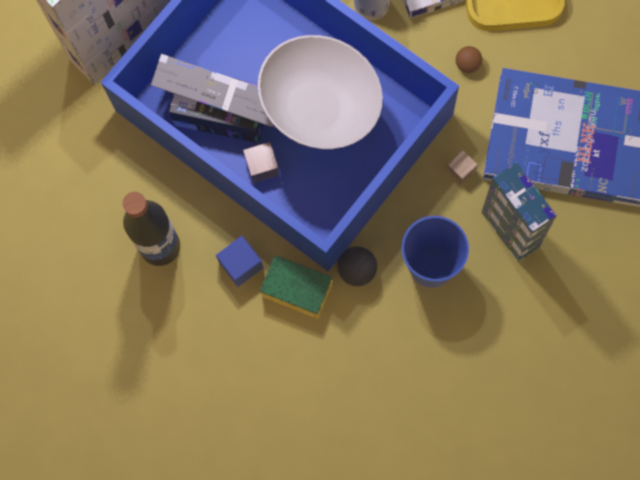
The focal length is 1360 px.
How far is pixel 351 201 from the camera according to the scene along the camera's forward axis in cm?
197.4

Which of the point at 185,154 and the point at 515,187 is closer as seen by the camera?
the point at 515,187

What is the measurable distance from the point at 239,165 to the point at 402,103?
0.842 feet

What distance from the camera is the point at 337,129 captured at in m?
1.910

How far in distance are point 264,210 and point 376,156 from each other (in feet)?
0.683

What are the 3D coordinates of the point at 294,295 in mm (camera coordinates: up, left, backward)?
(-78, 36, -1906)

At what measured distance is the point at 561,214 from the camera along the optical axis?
1.963m

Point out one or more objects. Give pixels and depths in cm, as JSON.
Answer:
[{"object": "block", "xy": [239, 261], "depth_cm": 191.2}, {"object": "cube", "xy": [461, 167], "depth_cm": 195.2}]

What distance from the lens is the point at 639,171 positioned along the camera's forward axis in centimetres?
194.3

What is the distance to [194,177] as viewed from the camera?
199.3 centimetres

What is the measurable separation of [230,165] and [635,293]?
610 mm

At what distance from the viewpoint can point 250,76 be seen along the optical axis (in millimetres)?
2025

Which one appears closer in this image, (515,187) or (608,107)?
(515,187)

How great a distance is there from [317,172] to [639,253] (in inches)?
18.74

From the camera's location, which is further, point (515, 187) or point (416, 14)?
point (416, 14)

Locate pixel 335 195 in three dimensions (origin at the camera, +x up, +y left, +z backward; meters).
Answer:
(0.064, -0.022, -1.977)

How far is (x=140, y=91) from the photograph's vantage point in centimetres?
202.2

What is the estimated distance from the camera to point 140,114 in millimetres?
1905
